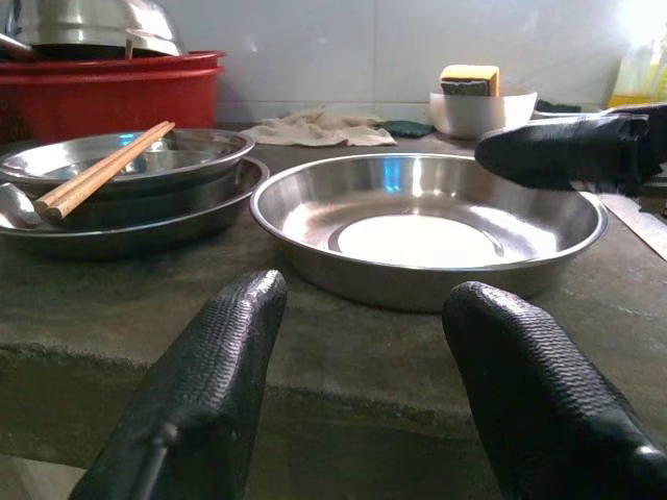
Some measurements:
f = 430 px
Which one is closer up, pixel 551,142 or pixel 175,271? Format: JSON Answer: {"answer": "pixel 551,142"}
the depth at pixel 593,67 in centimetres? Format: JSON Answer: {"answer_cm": 57.9}
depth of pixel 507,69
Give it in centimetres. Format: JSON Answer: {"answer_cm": 60.3}
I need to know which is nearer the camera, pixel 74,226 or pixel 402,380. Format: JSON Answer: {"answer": "pixel 402,380"}
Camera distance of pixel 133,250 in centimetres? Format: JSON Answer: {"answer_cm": 23.6}
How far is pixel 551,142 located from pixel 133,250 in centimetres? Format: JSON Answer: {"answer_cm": 21.8}
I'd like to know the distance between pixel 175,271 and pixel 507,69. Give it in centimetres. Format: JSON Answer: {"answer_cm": 56.4}
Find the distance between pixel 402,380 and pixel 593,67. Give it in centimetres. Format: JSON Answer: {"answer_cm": 61.4}
